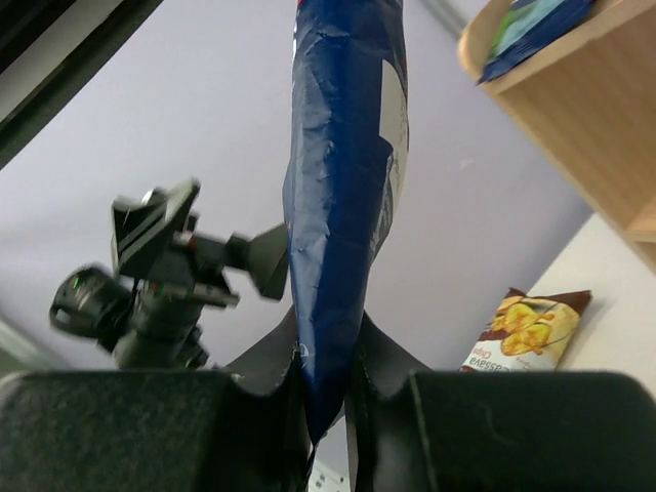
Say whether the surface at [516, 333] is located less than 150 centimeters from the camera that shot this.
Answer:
yep
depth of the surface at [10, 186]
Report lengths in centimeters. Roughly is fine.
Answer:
71
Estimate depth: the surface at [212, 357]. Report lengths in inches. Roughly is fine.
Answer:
31
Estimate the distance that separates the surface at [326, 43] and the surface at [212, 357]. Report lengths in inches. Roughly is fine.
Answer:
31
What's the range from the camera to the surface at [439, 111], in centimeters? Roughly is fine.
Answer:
84
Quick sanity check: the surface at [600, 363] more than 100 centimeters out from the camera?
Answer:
nope
